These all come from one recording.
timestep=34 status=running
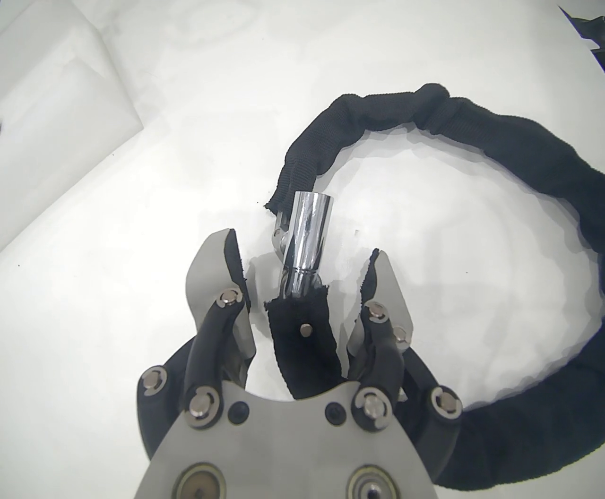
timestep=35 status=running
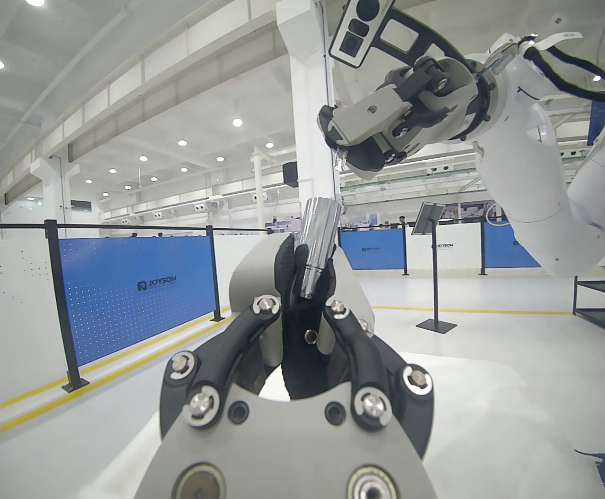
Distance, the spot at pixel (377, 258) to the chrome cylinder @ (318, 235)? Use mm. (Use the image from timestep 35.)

about 5449mm

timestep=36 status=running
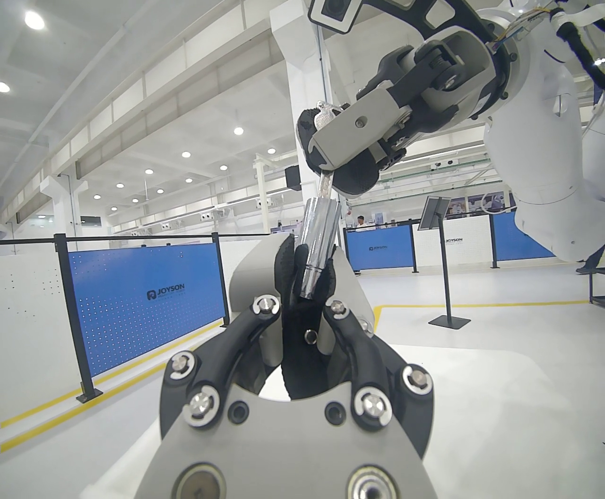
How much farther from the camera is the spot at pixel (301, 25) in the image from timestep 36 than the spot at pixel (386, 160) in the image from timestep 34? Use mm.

2522mm

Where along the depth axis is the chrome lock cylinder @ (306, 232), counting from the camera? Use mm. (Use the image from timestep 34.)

about 105mm

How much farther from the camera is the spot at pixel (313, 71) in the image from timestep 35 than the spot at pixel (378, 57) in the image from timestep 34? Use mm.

3605mm

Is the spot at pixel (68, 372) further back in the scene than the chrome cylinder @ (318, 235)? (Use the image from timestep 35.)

yes

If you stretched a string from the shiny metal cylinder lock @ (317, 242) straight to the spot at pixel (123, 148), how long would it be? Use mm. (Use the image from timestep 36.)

about 6923mm

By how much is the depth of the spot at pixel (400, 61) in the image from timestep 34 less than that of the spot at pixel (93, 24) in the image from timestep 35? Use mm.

2713mm

